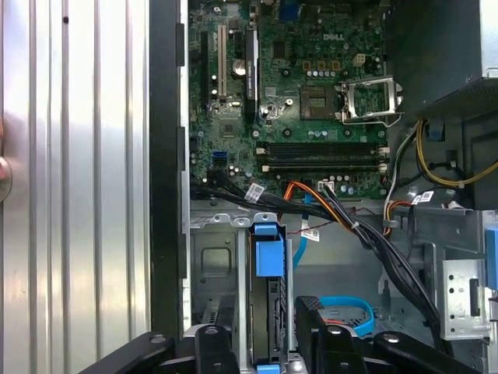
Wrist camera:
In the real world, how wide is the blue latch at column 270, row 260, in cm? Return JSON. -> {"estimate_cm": 2.1}
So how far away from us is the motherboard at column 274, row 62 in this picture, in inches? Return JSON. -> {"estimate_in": 15.0}
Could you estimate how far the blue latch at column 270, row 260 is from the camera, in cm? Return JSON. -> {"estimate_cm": 23.2}
